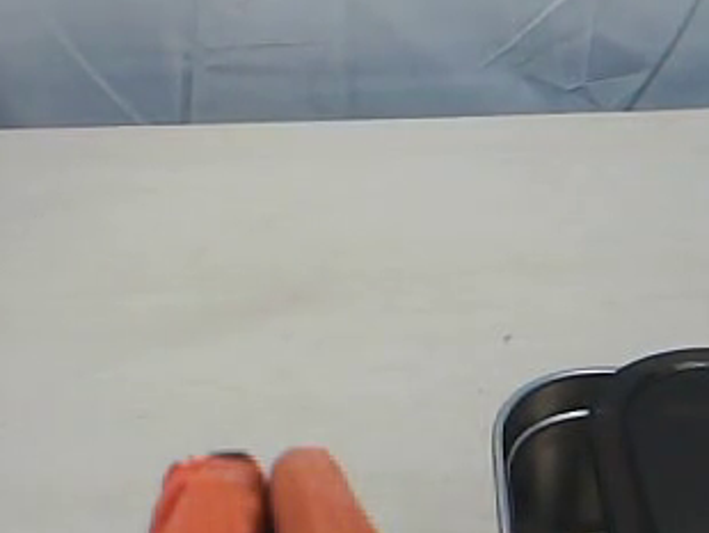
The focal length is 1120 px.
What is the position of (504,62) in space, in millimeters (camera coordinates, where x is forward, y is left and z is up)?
(741, -97, 133)

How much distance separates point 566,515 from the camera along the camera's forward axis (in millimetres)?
373

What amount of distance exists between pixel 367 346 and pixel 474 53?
12.31 inches

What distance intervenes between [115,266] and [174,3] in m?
0.247

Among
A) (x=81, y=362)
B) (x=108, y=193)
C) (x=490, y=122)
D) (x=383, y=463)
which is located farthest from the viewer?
(x=490, y=122)

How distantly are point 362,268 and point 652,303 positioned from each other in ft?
0.430

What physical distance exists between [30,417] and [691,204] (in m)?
0.345

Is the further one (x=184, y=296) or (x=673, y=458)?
(x=184, y=296)

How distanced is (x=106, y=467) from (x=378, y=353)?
0.127 meters

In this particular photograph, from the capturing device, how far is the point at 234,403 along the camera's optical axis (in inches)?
17.92

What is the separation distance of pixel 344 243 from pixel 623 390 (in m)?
0.225

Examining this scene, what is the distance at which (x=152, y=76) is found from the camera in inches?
29.56

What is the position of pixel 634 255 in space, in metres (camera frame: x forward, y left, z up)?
(0.550, -0.132, 0.006)

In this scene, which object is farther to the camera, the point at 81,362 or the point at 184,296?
the point at 184,296

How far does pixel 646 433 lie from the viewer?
0.368 meters

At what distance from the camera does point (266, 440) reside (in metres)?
0.436

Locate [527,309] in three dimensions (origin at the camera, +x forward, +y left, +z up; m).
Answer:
(0.512, -0.076, -0.019)

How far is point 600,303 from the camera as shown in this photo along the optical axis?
0.515 m

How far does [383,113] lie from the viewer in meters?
0.760

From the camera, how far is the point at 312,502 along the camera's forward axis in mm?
103

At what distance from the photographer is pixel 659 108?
0.758 metres

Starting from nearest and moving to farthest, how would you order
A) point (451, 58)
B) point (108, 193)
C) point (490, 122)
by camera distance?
point (108, 193)
point (490, 122)
point (451, 58)

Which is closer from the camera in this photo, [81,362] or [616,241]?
[81,362]
